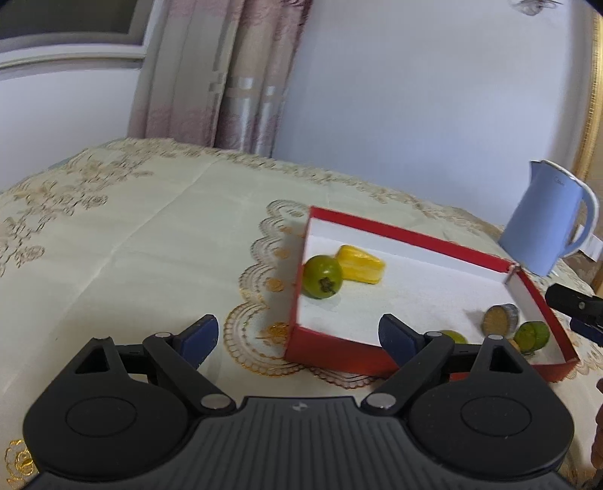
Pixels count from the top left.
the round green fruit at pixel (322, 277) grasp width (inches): 1.3
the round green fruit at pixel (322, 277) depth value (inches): 8.4
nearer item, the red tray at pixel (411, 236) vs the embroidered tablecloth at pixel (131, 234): embroidered tablecloth
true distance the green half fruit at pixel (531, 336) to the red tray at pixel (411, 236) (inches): 7.3
